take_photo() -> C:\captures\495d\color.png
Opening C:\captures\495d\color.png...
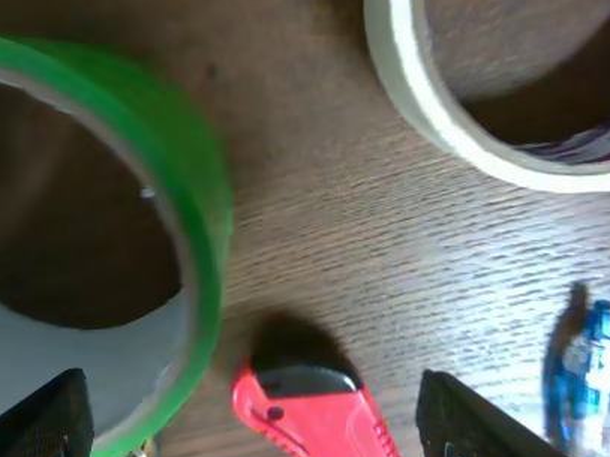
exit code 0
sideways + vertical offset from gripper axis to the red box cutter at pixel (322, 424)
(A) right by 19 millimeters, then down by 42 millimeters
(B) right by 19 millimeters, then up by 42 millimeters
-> (A)
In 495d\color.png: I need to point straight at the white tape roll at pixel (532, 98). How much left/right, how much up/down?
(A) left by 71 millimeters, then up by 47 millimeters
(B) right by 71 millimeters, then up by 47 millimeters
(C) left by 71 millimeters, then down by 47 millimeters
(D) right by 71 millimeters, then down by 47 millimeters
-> (B)
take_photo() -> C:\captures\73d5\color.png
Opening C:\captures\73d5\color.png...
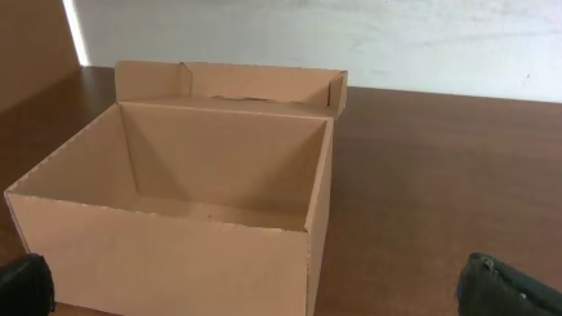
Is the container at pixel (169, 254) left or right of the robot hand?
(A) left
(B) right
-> (A)
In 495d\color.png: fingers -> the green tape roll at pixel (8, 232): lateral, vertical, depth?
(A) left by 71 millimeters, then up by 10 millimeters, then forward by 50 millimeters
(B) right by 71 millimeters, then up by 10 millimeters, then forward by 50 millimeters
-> (A)
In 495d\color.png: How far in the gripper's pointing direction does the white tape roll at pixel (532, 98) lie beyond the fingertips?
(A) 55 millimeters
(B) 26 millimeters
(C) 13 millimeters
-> (A)
